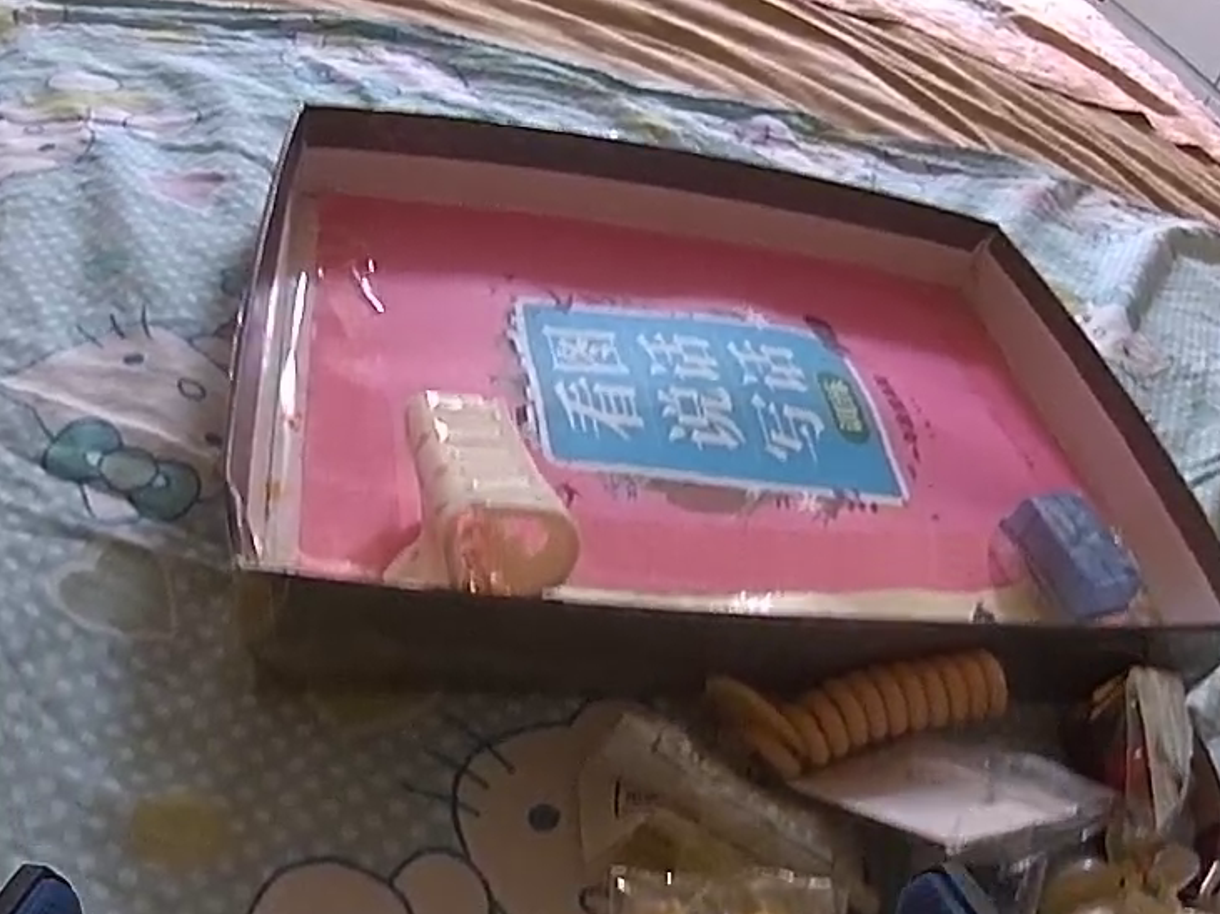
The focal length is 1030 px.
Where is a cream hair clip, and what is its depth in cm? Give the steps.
Pixel: (486, 517)
Opposite edges: (423, 501), (547, 483)
Apparent size = sqrt((547 - 423)^2 + (501 - 483)^2) = 125 px
True size: about 2.7 cm
Depth = focal length * true size / apparent size = 1030 * 2.7 / 125 = 22.2 cm
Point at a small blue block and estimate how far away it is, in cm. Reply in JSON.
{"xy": [1070, 554], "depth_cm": 27.3}
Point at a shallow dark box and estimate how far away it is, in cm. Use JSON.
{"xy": [1120, 409], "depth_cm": 32.4}
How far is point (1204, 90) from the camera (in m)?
1.445
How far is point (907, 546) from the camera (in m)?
0.297
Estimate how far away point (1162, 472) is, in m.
0.303
